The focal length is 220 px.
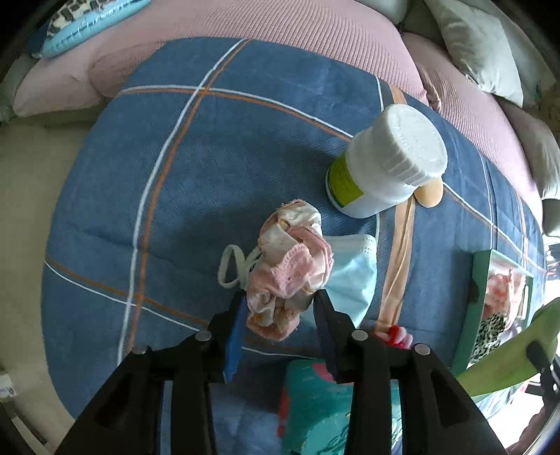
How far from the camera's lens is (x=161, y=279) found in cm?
14.7

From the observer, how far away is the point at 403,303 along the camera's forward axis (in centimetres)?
17.1

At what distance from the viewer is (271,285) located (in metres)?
0.106

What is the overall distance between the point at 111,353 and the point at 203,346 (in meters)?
0.140

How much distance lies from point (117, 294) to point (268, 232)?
138mm

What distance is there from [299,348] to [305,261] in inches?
3.46

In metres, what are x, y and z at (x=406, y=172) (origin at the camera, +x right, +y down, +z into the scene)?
(0.065, -0.035, 0.093)

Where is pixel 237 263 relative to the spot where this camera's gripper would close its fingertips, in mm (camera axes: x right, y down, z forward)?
(-29, -19, 19)

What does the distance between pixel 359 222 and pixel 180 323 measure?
16.8 centimetres

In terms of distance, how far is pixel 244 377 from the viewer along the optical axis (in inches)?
5.67

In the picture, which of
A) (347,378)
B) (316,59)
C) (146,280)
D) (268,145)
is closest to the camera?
(347,378)

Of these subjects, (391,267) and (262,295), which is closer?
(262,295)

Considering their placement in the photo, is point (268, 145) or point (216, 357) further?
point (268, 145)

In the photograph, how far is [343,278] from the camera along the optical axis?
13.9cm

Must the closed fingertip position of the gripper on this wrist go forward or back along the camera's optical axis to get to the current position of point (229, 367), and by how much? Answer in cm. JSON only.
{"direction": "back", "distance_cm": 6.2}

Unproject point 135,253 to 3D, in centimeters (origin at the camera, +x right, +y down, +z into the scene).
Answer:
(-11.4, 1.0, 14.3)

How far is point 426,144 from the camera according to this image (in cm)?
8.8

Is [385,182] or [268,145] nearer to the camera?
[385,182]

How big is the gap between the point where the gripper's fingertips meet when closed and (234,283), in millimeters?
40

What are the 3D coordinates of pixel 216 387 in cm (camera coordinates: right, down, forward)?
(-5.0, 11.9, 13.9)

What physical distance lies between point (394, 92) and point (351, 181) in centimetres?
21.9

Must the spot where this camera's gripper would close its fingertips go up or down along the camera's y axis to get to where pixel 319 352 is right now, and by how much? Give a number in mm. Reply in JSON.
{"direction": "down", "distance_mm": 56}

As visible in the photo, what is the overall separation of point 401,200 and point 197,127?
0.564ft

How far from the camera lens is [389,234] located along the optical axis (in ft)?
0.584

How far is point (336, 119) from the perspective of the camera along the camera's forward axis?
18.6cm

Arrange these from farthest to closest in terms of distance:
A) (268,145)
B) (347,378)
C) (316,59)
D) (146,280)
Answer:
1. (316,59)
2. (268,145)
3. (146,280)
4. (347,378)

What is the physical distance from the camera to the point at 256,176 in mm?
163
